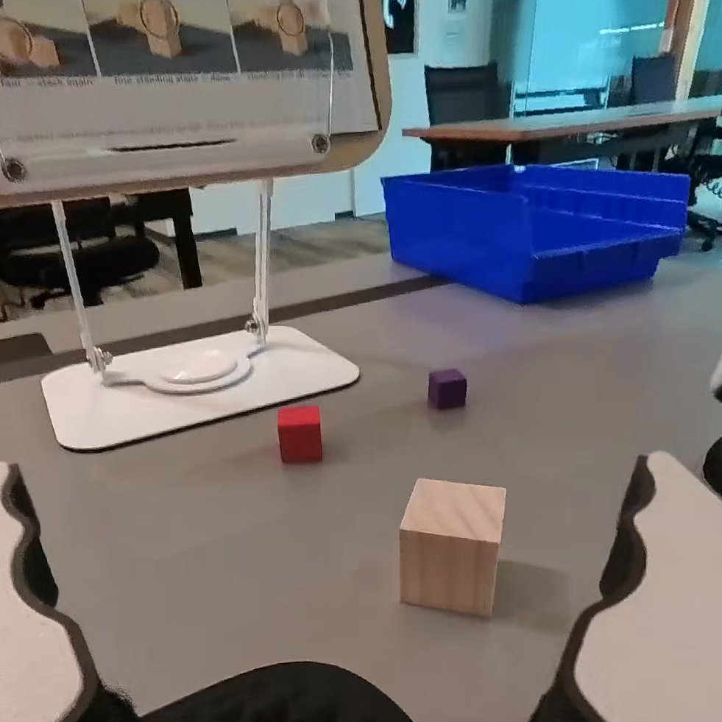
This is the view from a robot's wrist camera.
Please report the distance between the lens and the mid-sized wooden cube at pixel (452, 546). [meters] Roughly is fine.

0.22 m.

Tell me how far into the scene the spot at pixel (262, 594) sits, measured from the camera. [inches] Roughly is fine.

10 in.

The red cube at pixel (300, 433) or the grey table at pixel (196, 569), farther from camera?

The red cube.

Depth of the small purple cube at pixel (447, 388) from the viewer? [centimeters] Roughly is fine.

41 cm.

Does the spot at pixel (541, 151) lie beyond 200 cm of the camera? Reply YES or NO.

YES.

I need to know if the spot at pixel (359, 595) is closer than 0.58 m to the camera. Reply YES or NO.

YES.

